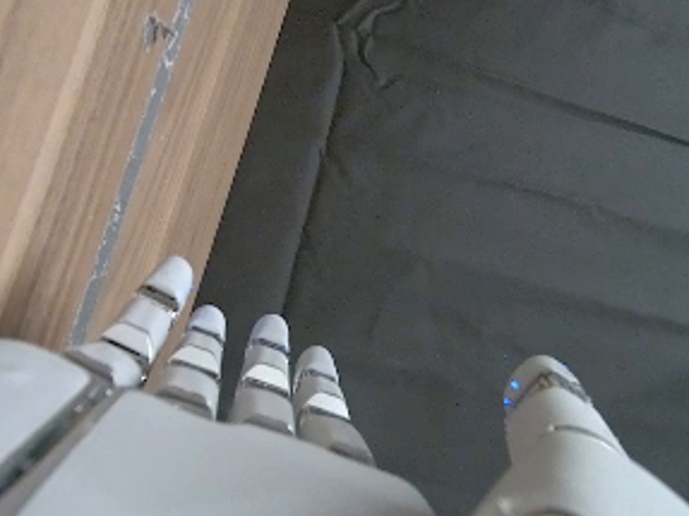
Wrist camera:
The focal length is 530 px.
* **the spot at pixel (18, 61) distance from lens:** 16 cm.
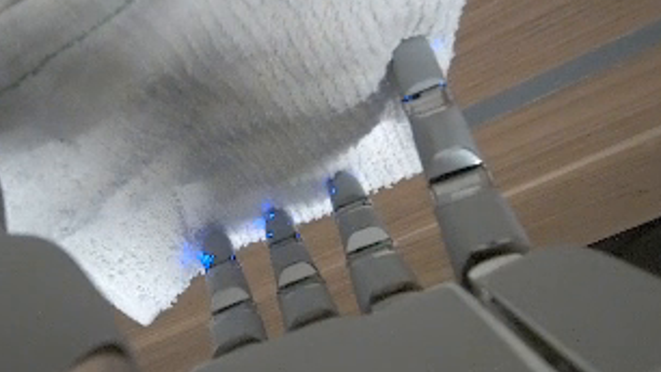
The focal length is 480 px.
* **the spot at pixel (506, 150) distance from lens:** 28 cm.
